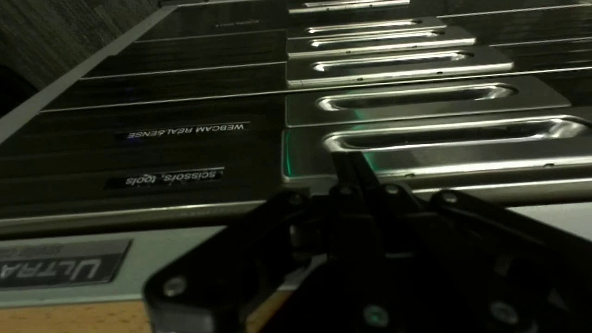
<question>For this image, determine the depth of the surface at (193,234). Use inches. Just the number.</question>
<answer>6.7</answer>
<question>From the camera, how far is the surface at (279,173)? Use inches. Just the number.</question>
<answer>7.5</answer>
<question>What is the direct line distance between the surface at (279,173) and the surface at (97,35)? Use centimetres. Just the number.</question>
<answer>105.1</answer>
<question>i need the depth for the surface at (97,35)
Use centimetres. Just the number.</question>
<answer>98.4</answer>
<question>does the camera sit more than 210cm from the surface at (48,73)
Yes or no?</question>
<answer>no</answer>
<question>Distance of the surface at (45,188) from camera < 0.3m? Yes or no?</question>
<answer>yes</answer>
